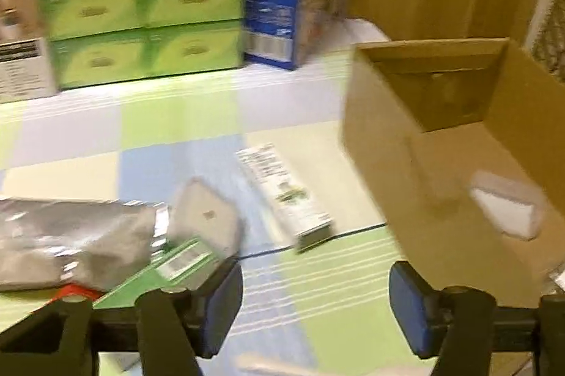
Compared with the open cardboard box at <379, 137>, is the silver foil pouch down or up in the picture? down
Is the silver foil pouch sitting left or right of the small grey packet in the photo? left
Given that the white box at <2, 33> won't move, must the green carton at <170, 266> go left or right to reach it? left
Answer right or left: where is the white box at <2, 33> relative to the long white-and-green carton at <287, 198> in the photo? left
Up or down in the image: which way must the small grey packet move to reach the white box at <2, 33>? up
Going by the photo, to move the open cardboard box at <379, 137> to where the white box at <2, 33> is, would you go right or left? left
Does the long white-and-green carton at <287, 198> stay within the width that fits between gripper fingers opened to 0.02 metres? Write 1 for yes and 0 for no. 0
